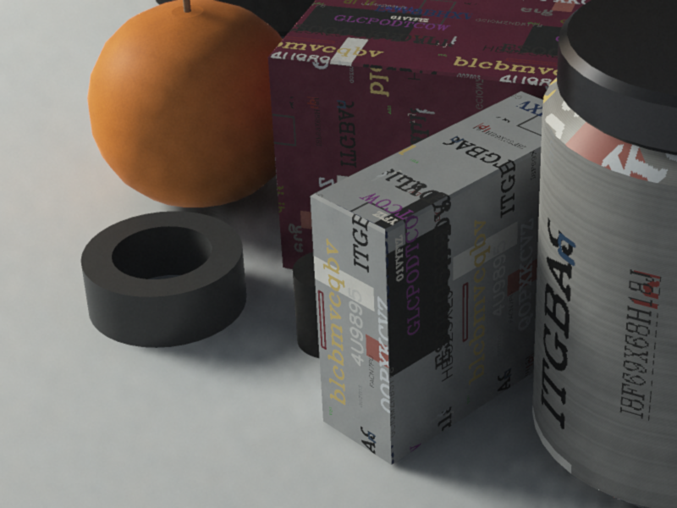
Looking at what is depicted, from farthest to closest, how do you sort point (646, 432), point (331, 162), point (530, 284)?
point (331, 162) > point (530, 284) > point (646, 432)

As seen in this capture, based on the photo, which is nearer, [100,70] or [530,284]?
[530,284]

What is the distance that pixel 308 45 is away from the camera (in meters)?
0.48

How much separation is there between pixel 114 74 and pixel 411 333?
0.540 feet

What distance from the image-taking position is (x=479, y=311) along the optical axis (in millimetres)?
430

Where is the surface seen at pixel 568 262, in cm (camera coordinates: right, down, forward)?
(5.7, 0.2, 38.3)

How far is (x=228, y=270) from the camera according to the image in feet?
1.58

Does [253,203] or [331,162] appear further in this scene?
[253,203]

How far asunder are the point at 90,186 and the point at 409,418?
19.6 cm

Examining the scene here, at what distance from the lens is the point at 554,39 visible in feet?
1.56

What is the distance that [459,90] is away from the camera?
0.46 metres

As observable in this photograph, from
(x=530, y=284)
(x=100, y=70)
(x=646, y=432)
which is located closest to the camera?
(x=646, y=432)

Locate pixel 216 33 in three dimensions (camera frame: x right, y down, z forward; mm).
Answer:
(-41, -74, 518)

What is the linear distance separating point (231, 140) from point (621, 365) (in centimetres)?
18.1

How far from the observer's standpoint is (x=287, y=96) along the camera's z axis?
0.48 metres

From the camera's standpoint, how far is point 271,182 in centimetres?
56.7

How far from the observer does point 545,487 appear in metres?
0.42

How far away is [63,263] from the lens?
0.53 m

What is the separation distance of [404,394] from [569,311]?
5.6 centimetres

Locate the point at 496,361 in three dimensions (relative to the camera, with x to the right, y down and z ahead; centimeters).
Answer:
(4.5, 3.1, 44.5)

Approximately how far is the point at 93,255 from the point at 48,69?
0.619ft

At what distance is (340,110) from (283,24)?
0.20 meters
